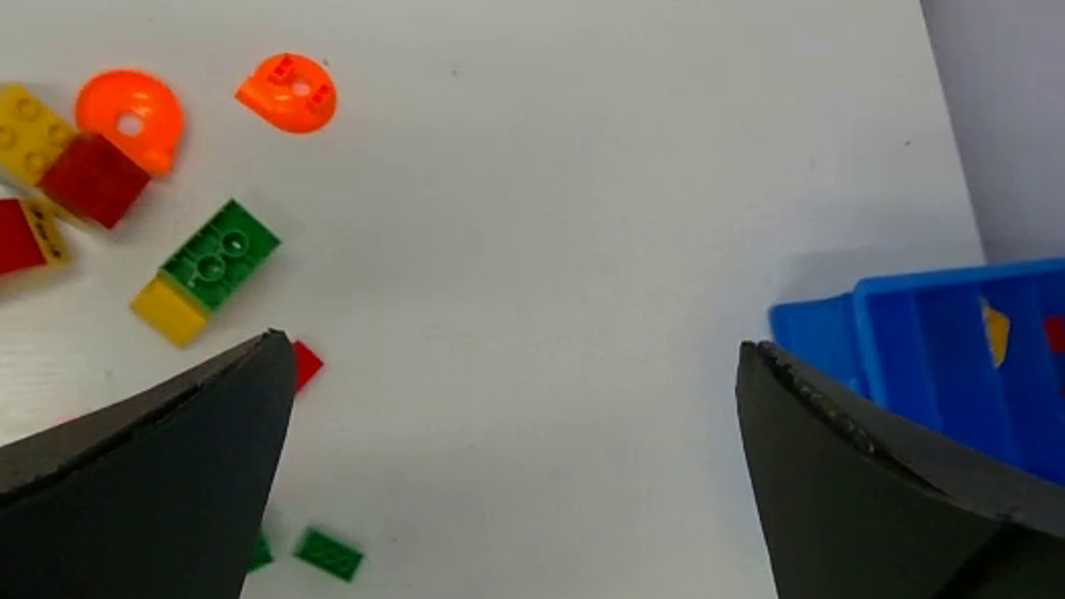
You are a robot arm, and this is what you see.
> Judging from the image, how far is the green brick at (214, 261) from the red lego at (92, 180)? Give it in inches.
2.5 in
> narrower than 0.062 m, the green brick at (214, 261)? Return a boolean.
True
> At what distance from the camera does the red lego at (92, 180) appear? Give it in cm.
34.7 cm
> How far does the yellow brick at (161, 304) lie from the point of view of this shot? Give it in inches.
14.7 in
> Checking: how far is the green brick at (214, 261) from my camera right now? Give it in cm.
37.5 cm
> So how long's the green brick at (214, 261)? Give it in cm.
4.7 cm
